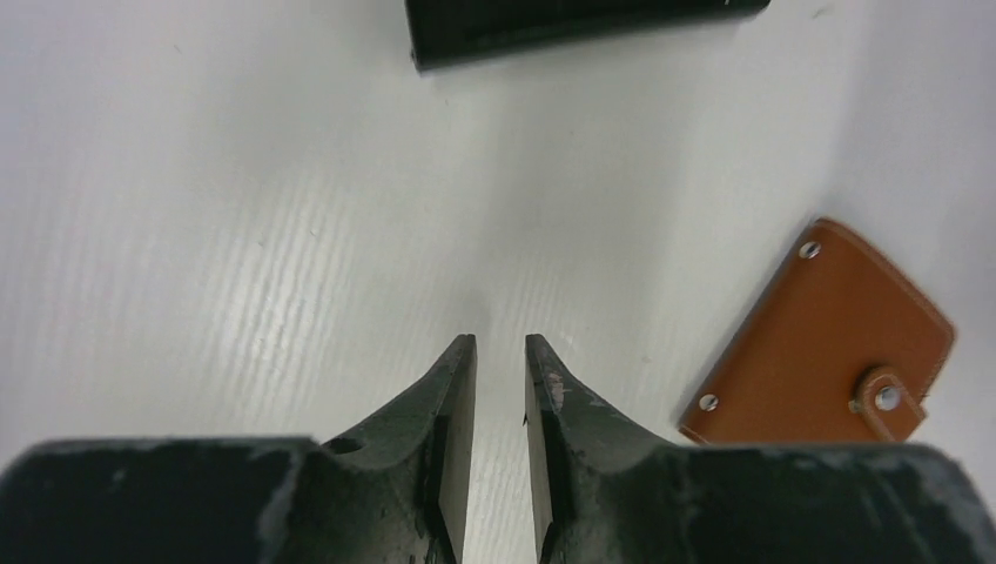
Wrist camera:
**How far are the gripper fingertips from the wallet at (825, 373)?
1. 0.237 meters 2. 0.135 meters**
2

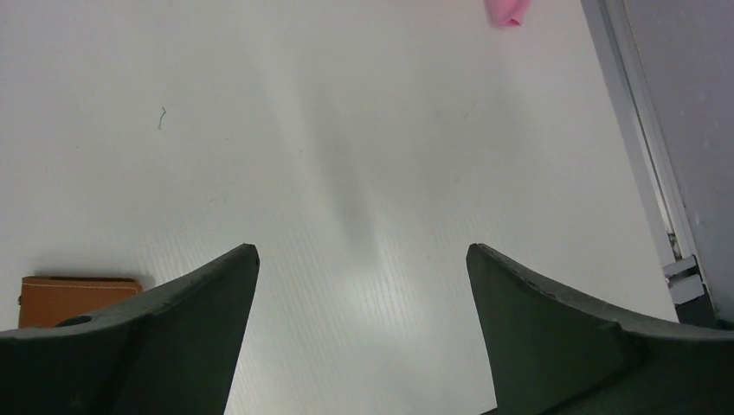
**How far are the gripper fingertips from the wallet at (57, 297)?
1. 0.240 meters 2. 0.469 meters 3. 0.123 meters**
1

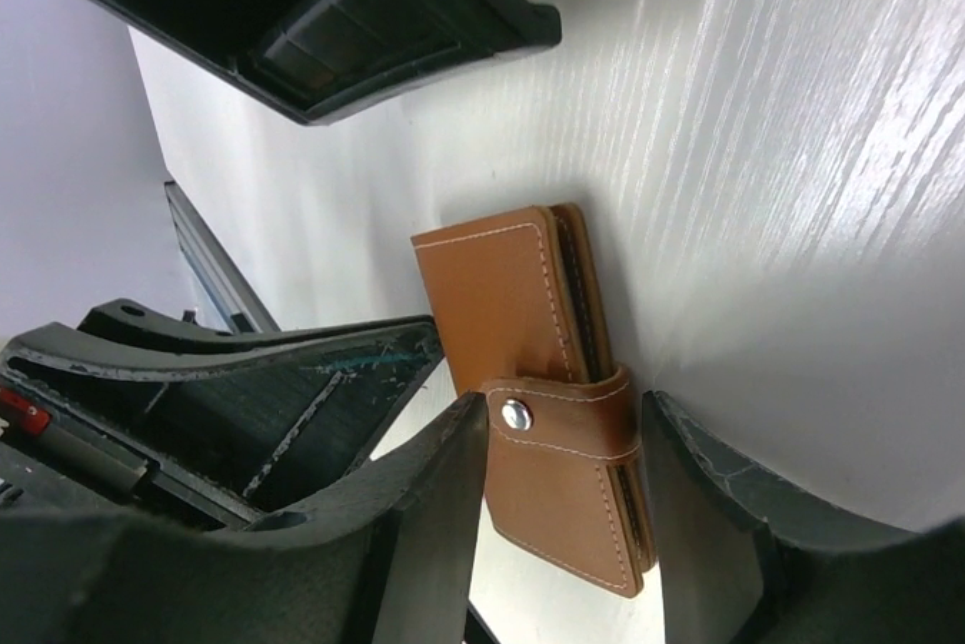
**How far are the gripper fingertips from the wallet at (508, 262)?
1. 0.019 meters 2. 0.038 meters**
2

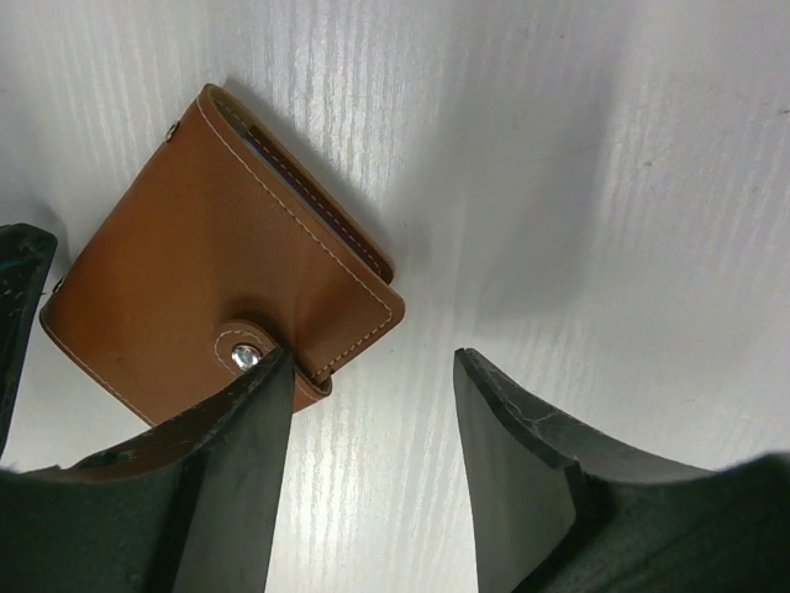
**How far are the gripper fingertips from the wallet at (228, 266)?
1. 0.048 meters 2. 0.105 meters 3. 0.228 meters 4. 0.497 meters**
1

